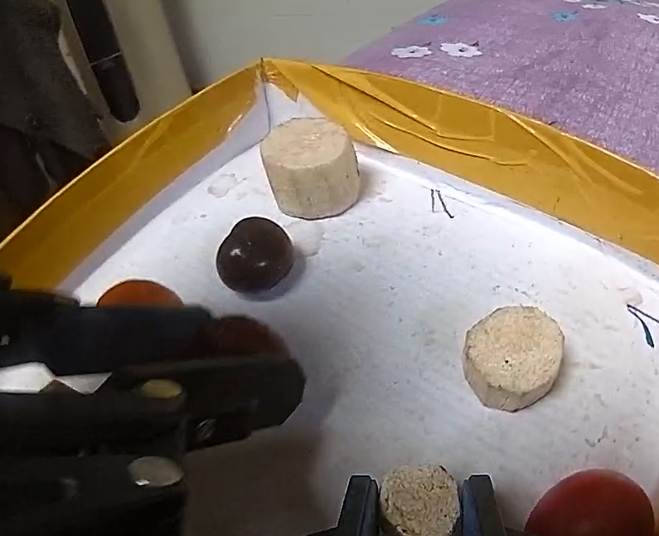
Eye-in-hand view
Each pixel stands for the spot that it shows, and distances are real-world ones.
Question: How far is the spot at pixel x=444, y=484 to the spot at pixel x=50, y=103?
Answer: 86.6 cm

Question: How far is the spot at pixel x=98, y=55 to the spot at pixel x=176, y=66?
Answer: 33.3 cm

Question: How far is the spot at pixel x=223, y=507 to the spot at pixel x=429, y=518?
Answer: 6.0 cm

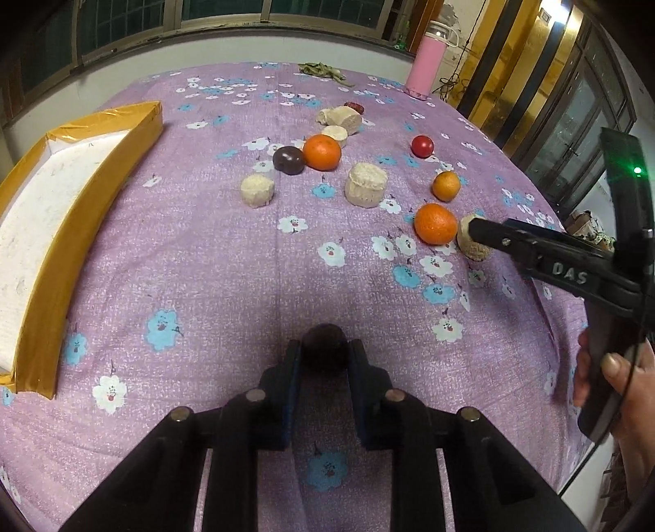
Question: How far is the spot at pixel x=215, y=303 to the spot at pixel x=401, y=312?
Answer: 10.9 cm

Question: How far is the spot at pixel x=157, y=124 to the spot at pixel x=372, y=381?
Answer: 31.3 cm

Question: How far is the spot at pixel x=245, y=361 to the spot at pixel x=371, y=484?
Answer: 9.1 cm

